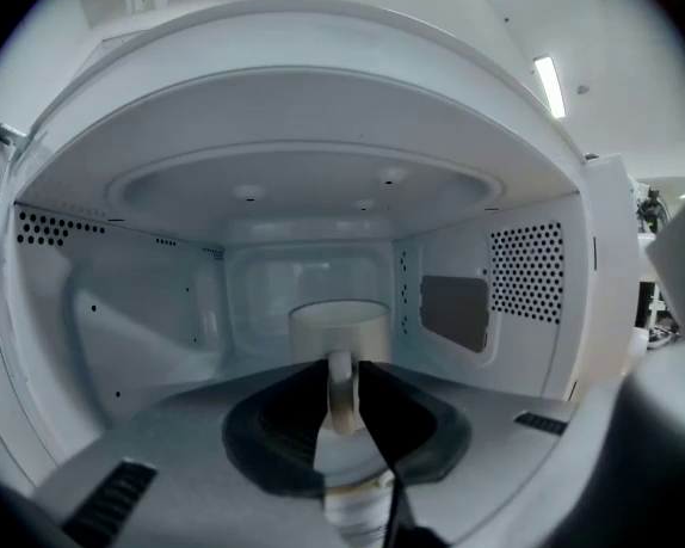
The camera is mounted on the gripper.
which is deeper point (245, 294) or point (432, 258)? Point (245, 294)
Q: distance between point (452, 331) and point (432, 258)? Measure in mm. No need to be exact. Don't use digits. Ninety millimetres
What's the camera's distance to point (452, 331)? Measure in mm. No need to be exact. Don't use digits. One hundred seventy-five millimetres
